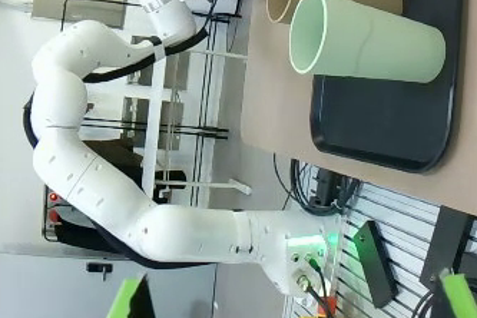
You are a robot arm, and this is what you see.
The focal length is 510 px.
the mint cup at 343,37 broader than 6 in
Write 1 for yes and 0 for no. 0
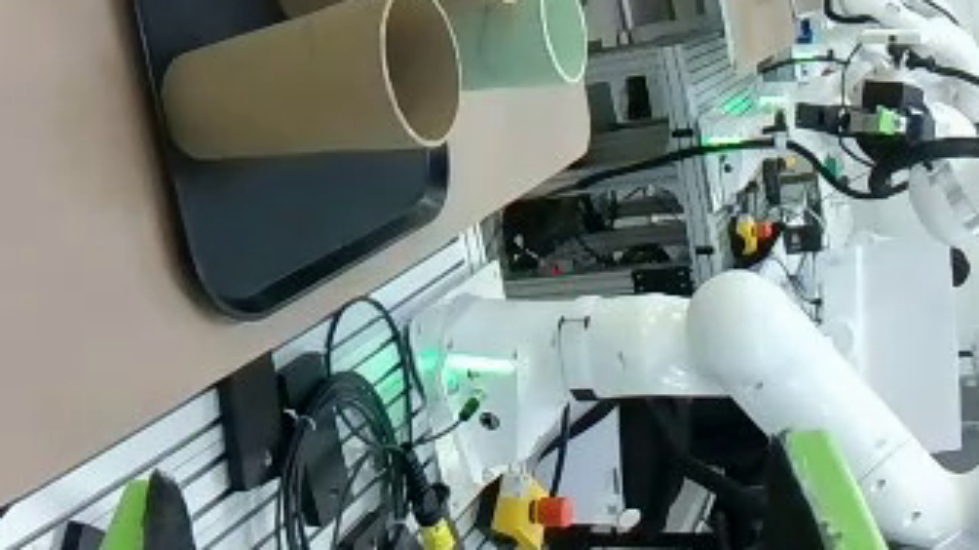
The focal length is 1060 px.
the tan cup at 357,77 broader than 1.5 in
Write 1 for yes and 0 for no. 1
